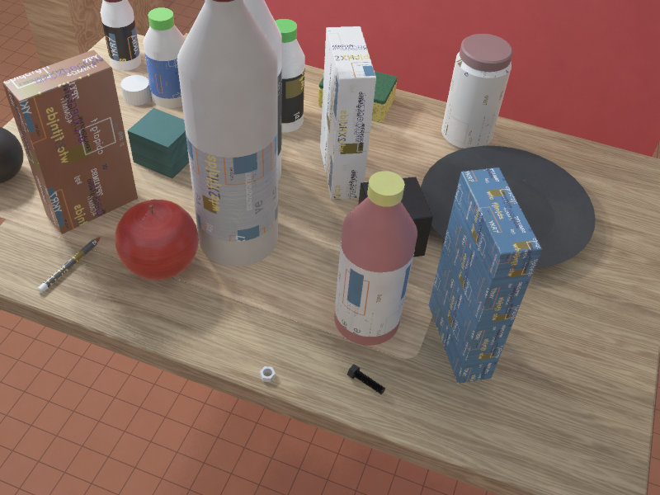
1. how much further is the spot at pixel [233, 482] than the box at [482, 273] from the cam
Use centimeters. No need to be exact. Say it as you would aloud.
Seventy centimetres.
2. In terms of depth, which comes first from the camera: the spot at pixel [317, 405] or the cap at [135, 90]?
The spot at pixel [317, 405].
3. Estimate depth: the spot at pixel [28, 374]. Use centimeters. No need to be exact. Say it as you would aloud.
One hundred forty-four centimetres.
